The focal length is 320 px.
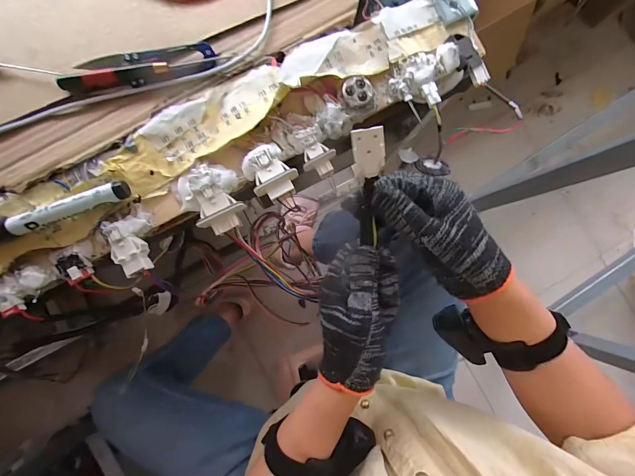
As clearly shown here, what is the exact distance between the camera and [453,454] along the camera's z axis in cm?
25.0

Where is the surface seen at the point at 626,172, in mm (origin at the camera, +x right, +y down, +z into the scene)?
(1058, -224, 1091)

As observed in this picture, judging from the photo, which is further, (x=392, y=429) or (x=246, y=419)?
(x=246, y=419)

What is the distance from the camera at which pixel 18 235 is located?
0.266 m

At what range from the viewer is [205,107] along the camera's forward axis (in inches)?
11.18

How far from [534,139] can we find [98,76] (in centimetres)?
142.3

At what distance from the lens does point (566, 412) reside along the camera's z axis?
0.285 metres

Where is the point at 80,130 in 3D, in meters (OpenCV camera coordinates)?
(-0.214, -0.097, 0.287)

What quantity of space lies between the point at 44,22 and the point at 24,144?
114mm

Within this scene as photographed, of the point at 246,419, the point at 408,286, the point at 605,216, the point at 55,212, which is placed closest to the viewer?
the point at 55,212

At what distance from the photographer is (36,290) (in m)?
0.274

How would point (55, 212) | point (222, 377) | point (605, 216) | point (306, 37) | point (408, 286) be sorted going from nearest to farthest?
point (55, 212), point (306, 37), point (408, 286), point (222, 377), point (605, 216)

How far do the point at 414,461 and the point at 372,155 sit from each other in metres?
0.252

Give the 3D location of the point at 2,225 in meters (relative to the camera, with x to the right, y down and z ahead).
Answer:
(-0.257, -0.011, 0.260)

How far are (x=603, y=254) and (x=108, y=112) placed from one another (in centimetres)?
142.1

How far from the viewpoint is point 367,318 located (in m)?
0.254

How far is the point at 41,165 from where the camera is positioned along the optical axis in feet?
0.919

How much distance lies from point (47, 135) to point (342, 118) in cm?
26.6

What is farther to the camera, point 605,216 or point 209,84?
point 605,216

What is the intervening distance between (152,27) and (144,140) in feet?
0.354

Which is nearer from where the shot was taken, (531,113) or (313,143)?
(313,143)

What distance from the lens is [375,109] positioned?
0.302m

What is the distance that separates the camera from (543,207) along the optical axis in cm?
108.7
